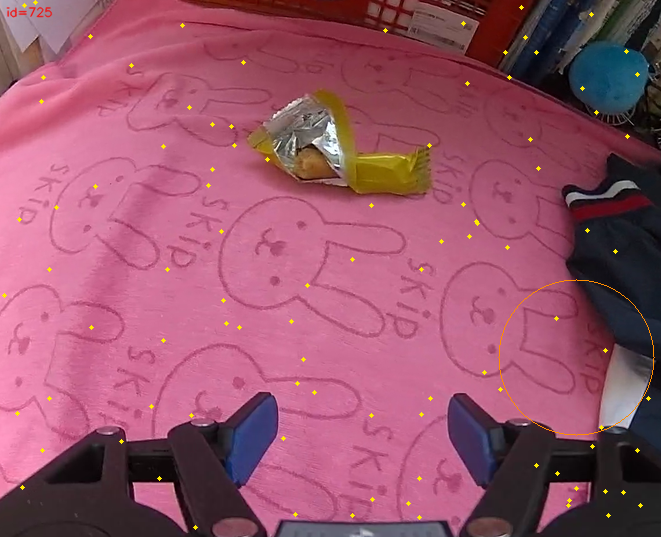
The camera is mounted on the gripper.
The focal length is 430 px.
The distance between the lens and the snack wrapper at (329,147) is 24cm.
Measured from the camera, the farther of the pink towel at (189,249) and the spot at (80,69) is the spot at (80,69).
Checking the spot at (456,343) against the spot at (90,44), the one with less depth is the spot at (456,343).
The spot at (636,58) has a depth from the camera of 29cm.
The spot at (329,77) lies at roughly 31cm from the camera.
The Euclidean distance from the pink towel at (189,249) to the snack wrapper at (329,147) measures 10cm.
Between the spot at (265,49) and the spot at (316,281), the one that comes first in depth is the spot at (316,281).
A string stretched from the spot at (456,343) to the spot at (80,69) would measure 35cm.
